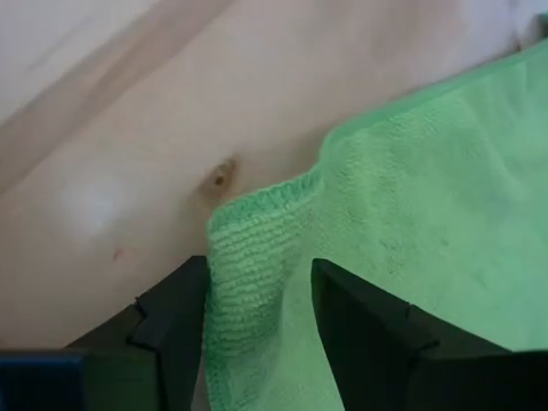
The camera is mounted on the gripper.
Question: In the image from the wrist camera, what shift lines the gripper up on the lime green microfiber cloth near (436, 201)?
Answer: right 7.7 cm / up 0.7 cm

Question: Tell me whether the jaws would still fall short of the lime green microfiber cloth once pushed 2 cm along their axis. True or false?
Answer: true

